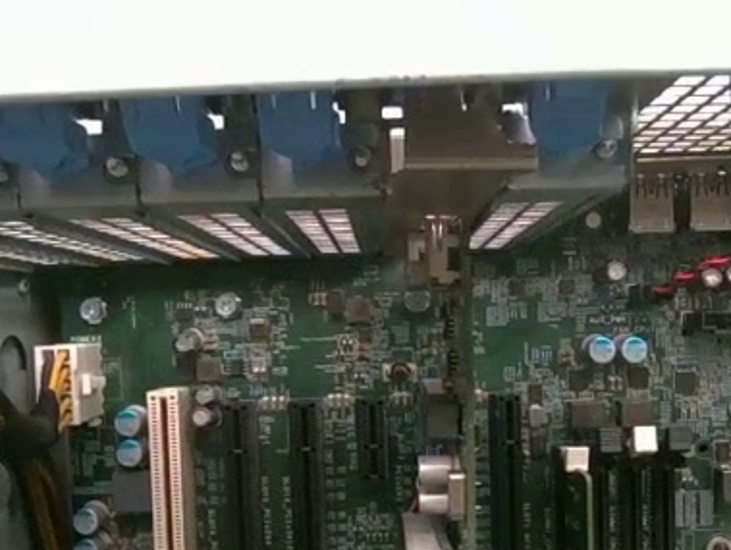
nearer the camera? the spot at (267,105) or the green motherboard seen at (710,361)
The spot at (267,105)
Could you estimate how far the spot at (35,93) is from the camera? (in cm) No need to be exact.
9 cm
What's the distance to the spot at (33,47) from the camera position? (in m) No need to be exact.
0.09 m
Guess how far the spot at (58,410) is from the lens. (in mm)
197 mm
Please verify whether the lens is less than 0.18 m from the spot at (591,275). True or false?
False
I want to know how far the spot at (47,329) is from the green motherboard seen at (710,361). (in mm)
209 mm
